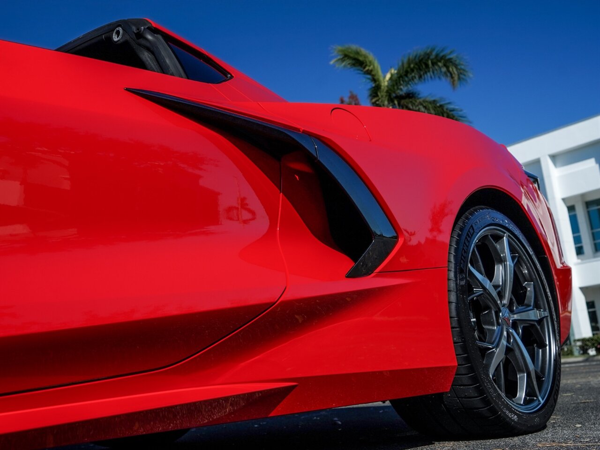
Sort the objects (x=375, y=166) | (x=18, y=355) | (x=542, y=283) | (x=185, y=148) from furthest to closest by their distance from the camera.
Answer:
(x=542, y=283)
(x=375, y=166)
(x=185, y=148)
(x=18, y=355)

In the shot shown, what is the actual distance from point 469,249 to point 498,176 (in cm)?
43

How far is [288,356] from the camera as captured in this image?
4.90 ft

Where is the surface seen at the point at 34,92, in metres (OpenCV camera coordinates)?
(-0.57, -0.29, 1.34)

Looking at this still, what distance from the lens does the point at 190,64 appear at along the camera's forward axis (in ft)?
6.26

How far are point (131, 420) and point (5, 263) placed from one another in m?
0.41

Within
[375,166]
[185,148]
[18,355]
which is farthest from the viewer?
[375,166]

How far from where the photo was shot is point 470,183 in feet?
6.83

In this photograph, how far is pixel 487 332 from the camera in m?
2.06

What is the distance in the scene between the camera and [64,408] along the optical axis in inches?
48.8

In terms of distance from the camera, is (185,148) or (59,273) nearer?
(59,273)

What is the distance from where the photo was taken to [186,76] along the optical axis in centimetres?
183

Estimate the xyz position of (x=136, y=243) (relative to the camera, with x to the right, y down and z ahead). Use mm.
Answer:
(-358, 40, 1362)

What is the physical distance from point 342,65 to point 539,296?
13590 millimetres

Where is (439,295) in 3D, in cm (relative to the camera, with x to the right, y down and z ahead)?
(40, 20, 179)

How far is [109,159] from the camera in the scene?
1.38m

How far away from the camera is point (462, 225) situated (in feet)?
6.57

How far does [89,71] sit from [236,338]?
28.0 inches

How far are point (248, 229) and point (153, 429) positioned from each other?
50 centimetres

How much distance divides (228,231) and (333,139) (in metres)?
0.43

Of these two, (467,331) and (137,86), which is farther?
(467,331)

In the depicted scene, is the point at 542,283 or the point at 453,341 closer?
the point at 453,341

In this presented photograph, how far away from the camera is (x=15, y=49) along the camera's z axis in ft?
4.59
